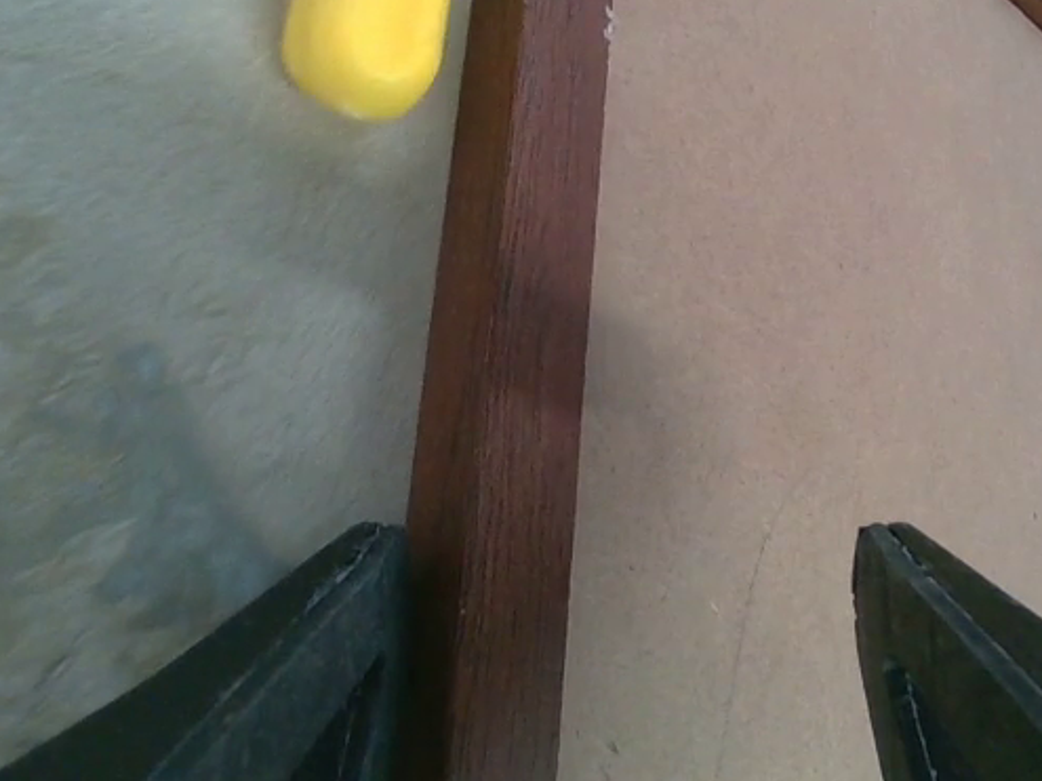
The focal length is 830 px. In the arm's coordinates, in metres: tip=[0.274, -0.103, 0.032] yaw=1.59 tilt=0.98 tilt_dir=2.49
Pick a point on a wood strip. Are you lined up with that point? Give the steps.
Wood strip: at (499, 422)
Spot straight below the gripper: (580, 569)
Gap right in the image: about -0.013 m
Gap up in the image: about 0.017 m
Image right, in the arm's axes = (cos(yaw), sin(yaw)) = (cos(1.59), sin(1.59)) = (-0.019, 1.000)
Image up, in the arm's axes = (-sin(yaw), cos(yaw)) = (-1.000, -0.019)
Move = gap right * image right + gap up * image up = -0.013 * (-0.019, 1.000) + 0.017 * (-1.000, -0.019) = (-0.017, -0.013) m
Target = tip + move = (0.274, -0.103) + (-0.017, -0.013) = (0.257, -0.116) m
Length of the move = sqrt((-0.017)^2 + (-0.013)^2) = 0.021 m
Lined up (within 0.02 m)? 0.021 >= 0.02, so no
